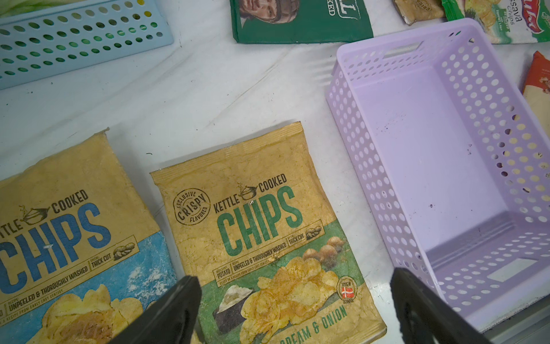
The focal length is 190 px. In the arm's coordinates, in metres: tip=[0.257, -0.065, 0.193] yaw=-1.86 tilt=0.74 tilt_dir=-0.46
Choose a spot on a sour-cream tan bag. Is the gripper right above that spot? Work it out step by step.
Sour-cream tan bag: pixel (267, 226)
Where the gripper would land: (263, 246)
Offset right in the picture ~ 0.006 m
Offset up in the picture ~ 0.024 m
Picture right, in the arm's axes = (cos(yaw), sin(yaw)) = (cos(-1.86), sin(-1.86)) = (-0.285, -0.958)
Picture up, in the arm's axes = (-sin(yaw), cos(yaw)) = (0.958, -0.285)
Move = offset right * picture right + offset up * picture up = 0.006 * (-0.285, -0.958) + 0.024 * (0.958, -0.285) = (0.021, -0.013) m
New position = tip + move = (0.257, -0.065) + (0.021, -0.013) = (0.278, -0.078) m
Length of the move = sqrt(0.021**2 + (-0.013)**2) = 0.025 m
Lined up (within 0.02 m)? 0.025 >= 0.02, so no
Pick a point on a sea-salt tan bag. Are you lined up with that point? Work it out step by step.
Sea-salt tan bag: pixel (74, 214)
Where the gripper would land: (263, 246)
Offset right in the picture ~ -0.227 m
Offset up in the picture ~ 0.039 m
Picture right, in the arm's axes = (cos(yaw), sin(yaw)) = (cos(-1.86), sin(-1.86)) = (-0.285, -0.958)
Picture up, in the arm's axes = (-sin(yaw), cos(yaw)) = (0.958, -0.285)
Move = offset right * picture right + offset up * picture up = -0.227 * (-0.285, -0.958) + 0.039 * (0.958, -0.285) = (0.102, 0.206) m
New position = tip + move = (0.257, -0.065) + (0.102, 0.206) = (0.359, 0.141) m
Length of the move = sqrt(0.102**2 + 0.206**2) = 0.230 m
Lined up (within 0.02 m)? 0.230 >= 0.02, so no
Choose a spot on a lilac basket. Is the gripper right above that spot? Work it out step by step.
Lilac basket: pixel (372, 155)
Where the gripper would land: (263, 246)
Offset right in the picture ~ 0.133 m
Offset up in the picture ~ 0.104 m
Picture right, in the arm's axes = (cos(yaw), sin(yaw)) = (cos(-1.86), sin(-1.86)) = (-0.285, -0.958)
Picture up, in the arm's axes = (-sin(yaw), cos(yaw)) = (0.958, -0.285)
Move = offset right * picture right + offset up * picture up = 0.133 * (-0.285, -0.958) + 0.104 * (0.958, -0.285) = (0.062, -0.157) m
New position = tip + move = (0.257, -0.065) + (0.062, -0.157) = (0.319, -0.222) m
Length of the move = sqrt(0.062**2 + (-0.157)**2) = 0.169 m
Lined up (within 0.02 m)? 0.169 >= 0.02, so no
